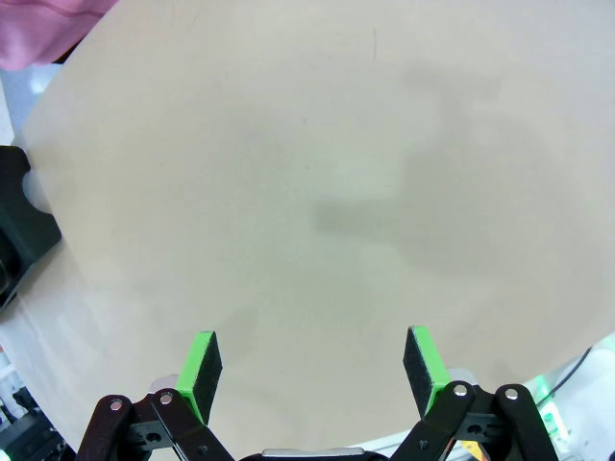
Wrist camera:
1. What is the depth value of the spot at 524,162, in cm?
25.5 cm.
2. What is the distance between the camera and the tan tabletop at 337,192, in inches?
11.8 in.
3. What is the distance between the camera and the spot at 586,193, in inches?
9.6 in.
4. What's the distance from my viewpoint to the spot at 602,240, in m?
0.249 m.
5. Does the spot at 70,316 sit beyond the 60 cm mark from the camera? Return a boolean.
False
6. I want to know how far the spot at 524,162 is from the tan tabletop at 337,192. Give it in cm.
16.7 cm.
